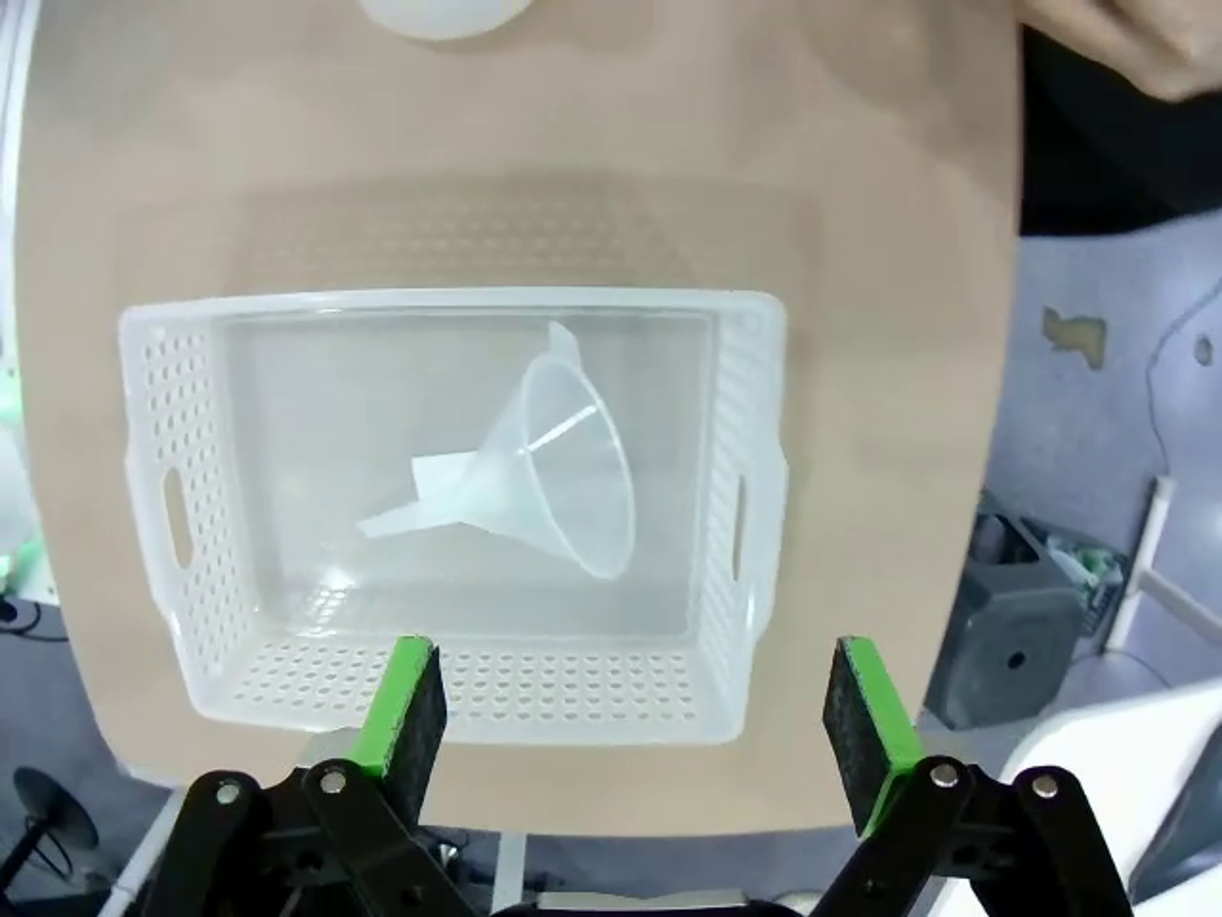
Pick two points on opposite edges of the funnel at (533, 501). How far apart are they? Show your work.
True size ≈ 9.9 cm
Endpoints: (480, 447), (608, 577)
Size in pixels = √((608 - 480)² + (577 - 447)²) = 182 px
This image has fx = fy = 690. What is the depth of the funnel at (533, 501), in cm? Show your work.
Distance from the camera = focal length · true size / size in pixels = 690 · 9.9 / 182 = 37.5 cm
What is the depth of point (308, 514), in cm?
35.5
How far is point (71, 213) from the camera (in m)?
0.292
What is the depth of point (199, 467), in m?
0.314
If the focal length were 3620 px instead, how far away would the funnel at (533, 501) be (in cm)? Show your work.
Distance from the camera = focal length · true size / size in pixels = 3620 · 9.9 / 182 = 196.9 cm
